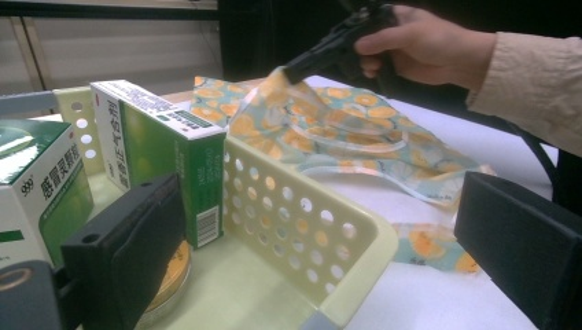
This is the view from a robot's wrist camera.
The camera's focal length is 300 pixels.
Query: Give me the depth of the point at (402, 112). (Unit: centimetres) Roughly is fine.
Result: It's about 56 centimeters away.
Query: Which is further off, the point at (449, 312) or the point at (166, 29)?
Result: The point at (166, 29) is deeper.
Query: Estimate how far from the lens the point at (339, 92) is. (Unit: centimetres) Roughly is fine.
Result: Maybe 59 centimeters.
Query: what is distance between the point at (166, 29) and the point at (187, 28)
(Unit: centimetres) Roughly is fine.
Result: Roughly 11 centimeters in a straight line.
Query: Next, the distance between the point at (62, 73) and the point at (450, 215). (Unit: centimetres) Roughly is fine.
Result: 154 centimeters
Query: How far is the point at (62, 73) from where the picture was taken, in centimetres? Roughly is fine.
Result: 125 centimeters, roughly.
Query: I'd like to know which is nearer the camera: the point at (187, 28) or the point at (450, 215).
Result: The point at (450, 215) is closer.
